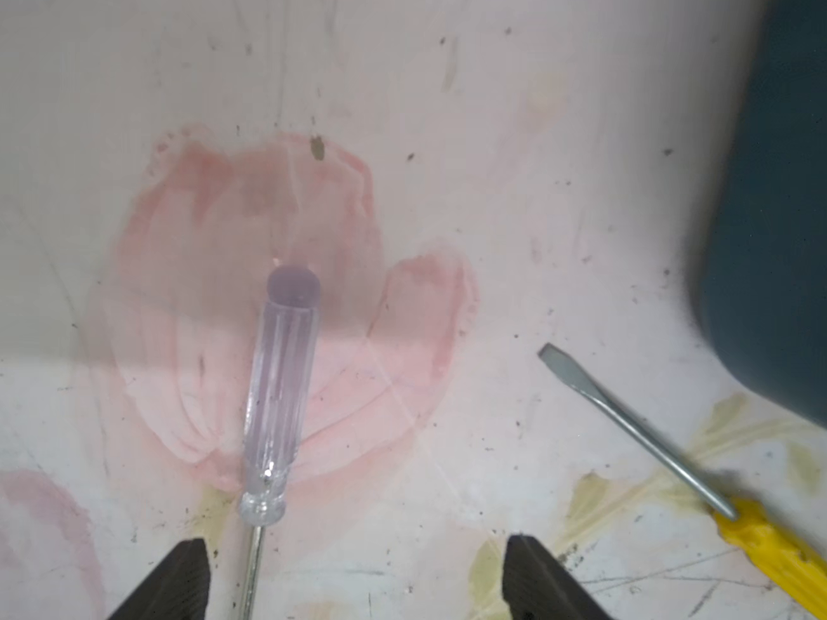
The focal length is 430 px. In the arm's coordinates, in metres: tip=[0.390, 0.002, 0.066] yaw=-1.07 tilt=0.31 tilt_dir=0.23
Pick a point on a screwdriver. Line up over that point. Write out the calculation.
Screwdriver: pixel (780, 554)
Spot straight below the gripper: (344, 454)
Error right in the picture ≈ 0.153 m
Error up in the picture ≈ -0.036 m
Picture right, in the arm's axes = (cos(yaw), sin(yaw)) = (cos(-1.07), sin(-1.07)) = (0.480, -0.877)
Picture up, in the arm's axes = (-sin(yaw), cos(yaw)) = (0.877, 0.480)
Move = error right * picture right + error up * picture up = 0.153 * (0.480, -0.877) + (-0.036) * (0.877, 0.480) = (0.042, -0.151) m
Target = tip + move = (0.390, 0.002) + (0.042, -0.151) = (0.432, -0.149) m
Distance to move = sqrt(0.042^2 + (-0.151)^2) = 0.157 m
Lined up to begin with (within 0.02 m)? 0.157 >= 0.02, so no
